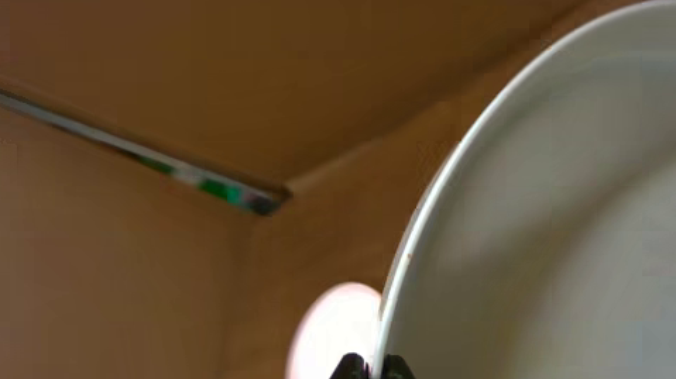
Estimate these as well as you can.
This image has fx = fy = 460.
### Please report the distance between the lens and the point at (424, 350).
a: 10.5 centimetres
b: 6.1 centimetres
a

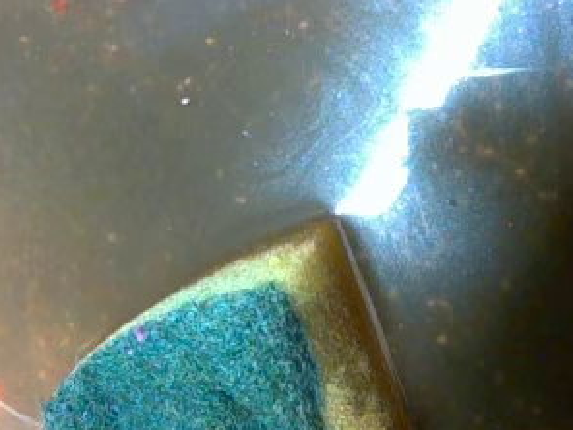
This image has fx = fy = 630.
### Please report the distance between the lens and the point at (277, 173).
a: 7.2 centimetres
b: 17.4 centimetres
c: 4.6 centimetres
d: 11.2 centimetres
d

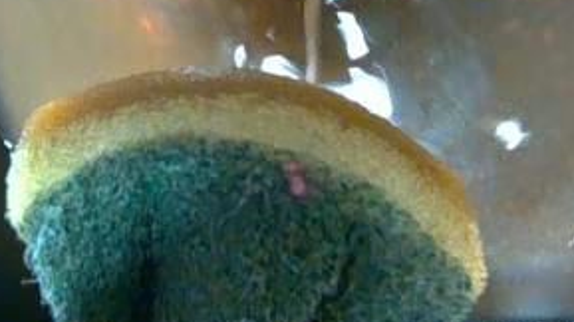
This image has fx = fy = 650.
### Please report the distance between the lens and the point at (412, 114).
a: 21.6 centimetres
b: 15.2 centimetres
b

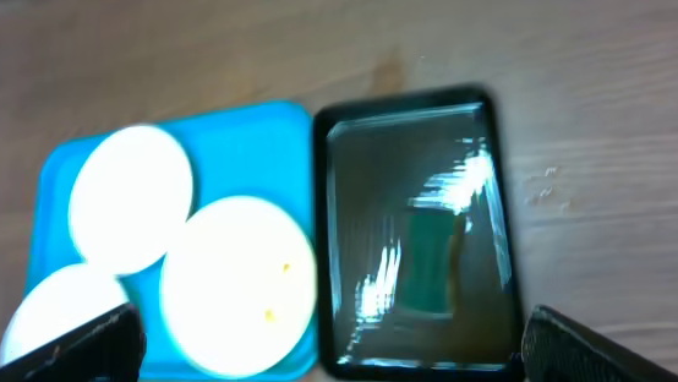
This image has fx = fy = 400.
### Please report the distance between the lens and the point at (345, 370).
a: 40.1 centimetres
b: 65.6 centimetres
c: 107.3 centimetres
a

